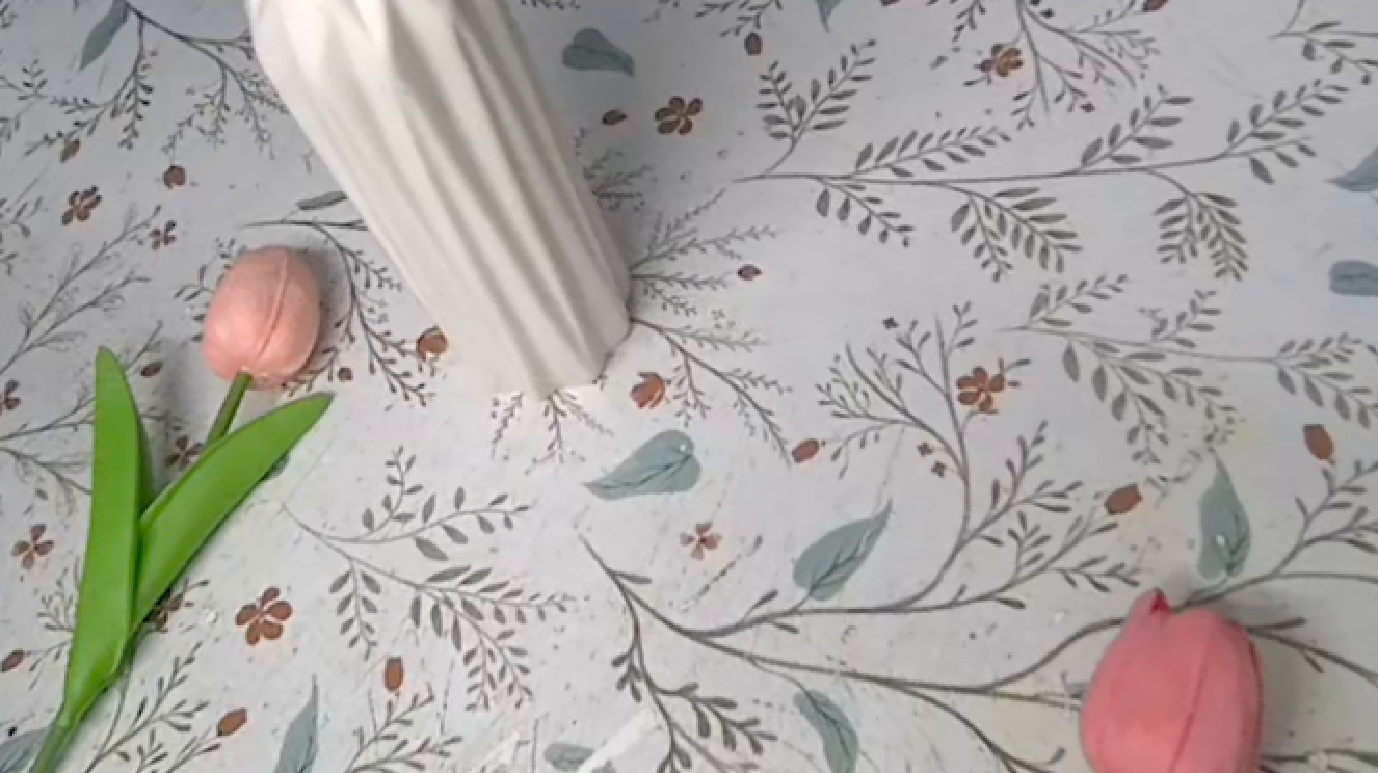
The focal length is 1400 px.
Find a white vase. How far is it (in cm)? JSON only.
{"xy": [377, 11], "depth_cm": 31.5}
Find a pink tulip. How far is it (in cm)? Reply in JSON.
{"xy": [1167, 720], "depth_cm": 29.7}
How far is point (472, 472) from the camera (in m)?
0.423
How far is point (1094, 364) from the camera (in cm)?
38.4
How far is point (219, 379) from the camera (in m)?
0.471
